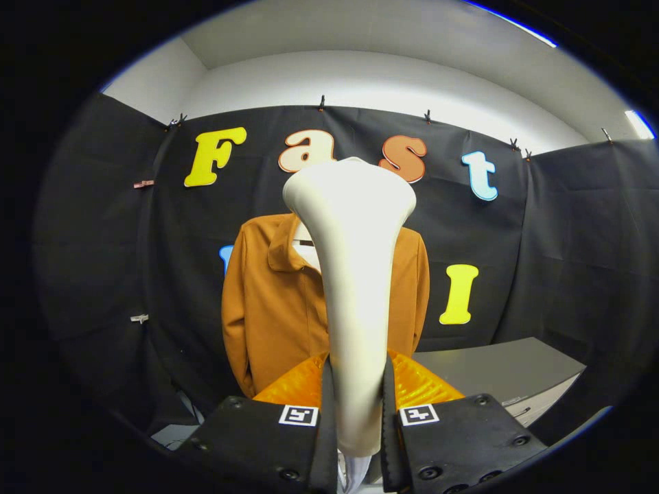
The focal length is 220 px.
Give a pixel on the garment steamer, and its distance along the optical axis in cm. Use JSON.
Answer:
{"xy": [354, 274], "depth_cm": 10.5}

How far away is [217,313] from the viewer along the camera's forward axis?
907 millimetres

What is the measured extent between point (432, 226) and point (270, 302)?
767 mm

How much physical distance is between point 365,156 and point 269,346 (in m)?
0.909

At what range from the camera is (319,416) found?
60 mm

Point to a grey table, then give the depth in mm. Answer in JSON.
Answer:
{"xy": [500, 374], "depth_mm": 349}

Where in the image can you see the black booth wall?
(568, 240)

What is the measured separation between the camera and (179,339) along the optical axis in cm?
90.0

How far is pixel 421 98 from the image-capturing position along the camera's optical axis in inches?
36.87

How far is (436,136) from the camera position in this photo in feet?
2.967

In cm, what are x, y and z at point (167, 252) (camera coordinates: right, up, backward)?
(-81.6, -2.1, -90.4)

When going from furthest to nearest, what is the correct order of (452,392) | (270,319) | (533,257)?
(533,257) → (270,319) → (452,392)

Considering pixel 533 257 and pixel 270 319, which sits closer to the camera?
pixel 270 319

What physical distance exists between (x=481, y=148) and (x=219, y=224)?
1.389 m

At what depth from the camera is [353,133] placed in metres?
0.927

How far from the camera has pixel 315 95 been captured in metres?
0.953

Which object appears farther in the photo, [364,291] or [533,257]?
[533,257]

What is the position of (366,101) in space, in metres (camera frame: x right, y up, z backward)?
(0.158, 0.887, -0.943)

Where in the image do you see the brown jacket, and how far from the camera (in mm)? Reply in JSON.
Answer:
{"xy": [273, 302], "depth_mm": 444}

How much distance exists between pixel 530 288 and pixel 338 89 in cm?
165.4

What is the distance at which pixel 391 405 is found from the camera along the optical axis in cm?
6.8
